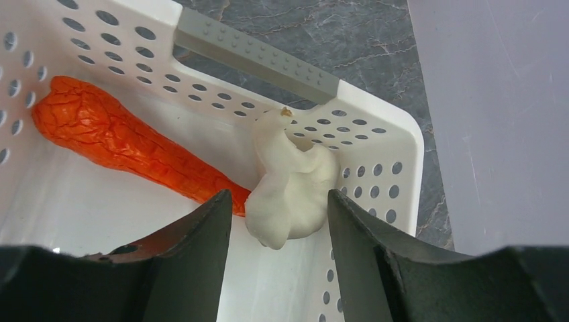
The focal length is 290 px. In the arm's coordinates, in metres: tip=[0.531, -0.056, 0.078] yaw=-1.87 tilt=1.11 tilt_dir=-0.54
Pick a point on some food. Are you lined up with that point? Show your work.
Food: at (287, 201)
Where the gripper would land if lowered straight down: (262, 196)
Error right in the picture ≈ 0.019 m
Error up in the picture ≈ -0.003 m
Picture right, in the arm's axes = (cos(yaw), sin(yaw)) = (cos(-1.87), sin(-1.87)) = (-0.295, -0.956)
Picture up, in the arm's axes = (-sin(yaw), cos(yaw)) = (0.956, -0.295)
Move = error right × picture right + error up × picture up = 0.019 × (-0.295, -0.956) + (-0.003) × (0.956, -0.295) = (-0.008, -0.017) m
Target = tip + move = (0.531, -0.056) + (-0.008, -0.017) = (0.523, -0.073) m
Length of the move = √((-0.008)² + (-0.017)²) = 0.019 m
Lined up (within 0.02 m)? 0.019 < 0.02, so yes
